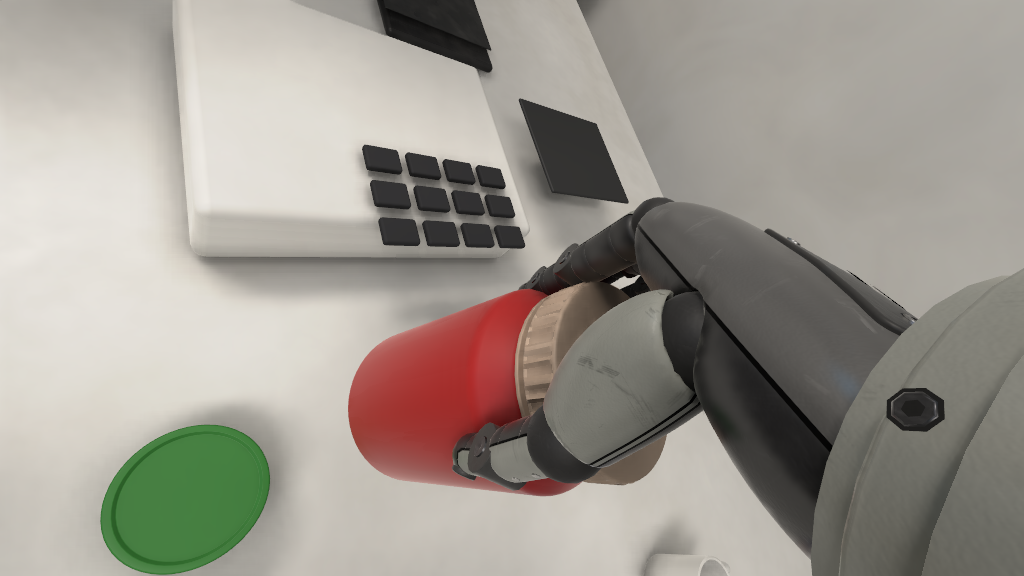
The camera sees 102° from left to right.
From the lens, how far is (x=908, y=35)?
0.90 metres

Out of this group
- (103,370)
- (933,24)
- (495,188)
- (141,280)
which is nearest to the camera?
(103,370)

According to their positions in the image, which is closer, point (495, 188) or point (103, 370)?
point (103, 370)

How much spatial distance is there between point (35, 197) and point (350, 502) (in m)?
0.38

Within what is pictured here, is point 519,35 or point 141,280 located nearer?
point 141,280

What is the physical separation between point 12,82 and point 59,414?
1.006ft

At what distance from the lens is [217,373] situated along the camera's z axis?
380mm

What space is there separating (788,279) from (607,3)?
1.76 meters

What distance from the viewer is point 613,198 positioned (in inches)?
28.98

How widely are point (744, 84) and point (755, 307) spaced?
4.484 feet

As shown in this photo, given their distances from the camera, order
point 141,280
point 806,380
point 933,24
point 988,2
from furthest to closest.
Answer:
1. point 933,24
2. point 988,2
3. point 141,280
4. point 806,380

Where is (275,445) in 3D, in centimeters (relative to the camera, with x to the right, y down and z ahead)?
(-21.7, 14.5, 38.4)

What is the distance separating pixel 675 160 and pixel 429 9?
87.0 centimetres

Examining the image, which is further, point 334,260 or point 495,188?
point 495,188

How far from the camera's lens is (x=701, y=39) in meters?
1.24

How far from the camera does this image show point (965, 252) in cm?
85.1

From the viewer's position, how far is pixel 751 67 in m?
1.14

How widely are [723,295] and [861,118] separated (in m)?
1.25

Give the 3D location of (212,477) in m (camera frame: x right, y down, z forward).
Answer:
(-0.218, 0.138, 0.305)

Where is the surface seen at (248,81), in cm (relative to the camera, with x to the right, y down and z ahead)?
(-26.0, -20.4, 41.4)

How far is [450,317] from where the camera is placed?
17.3 centimetres

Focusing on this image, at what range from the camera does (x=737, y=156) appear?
46.22 inches

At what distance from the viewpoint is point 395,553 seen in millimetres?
407
